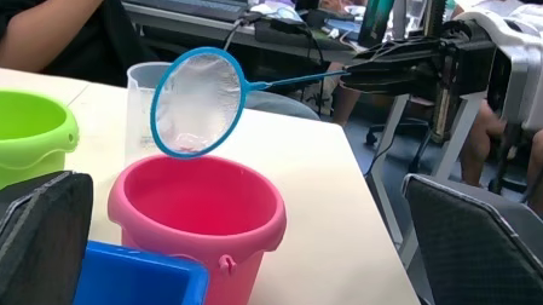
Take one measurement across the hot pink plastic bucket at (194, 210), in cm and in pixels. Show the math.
Actual size ≈ 11.5 cm
Opposite edges: (152, 157), (253, 284)
Apparent size = √((253 - 152)² + (284 - 157)²) = 162 px
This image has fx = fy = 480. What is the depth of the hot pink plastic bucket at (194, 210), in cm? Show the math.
Distance from the camera = focal length · actual size / apparent size = 480 · 11.5 / 162 = 34.1 cm
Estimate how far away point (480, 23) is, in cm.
35.5
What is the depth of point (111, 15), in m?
1.01
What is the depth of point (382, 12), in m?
1.21
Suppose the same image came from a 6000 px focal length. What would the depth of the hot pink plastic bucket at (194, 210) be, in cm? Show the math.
Distance from the camera = focal length · actual size / apparent size = 6000 · 11.5 / 162 = 425.9 cm
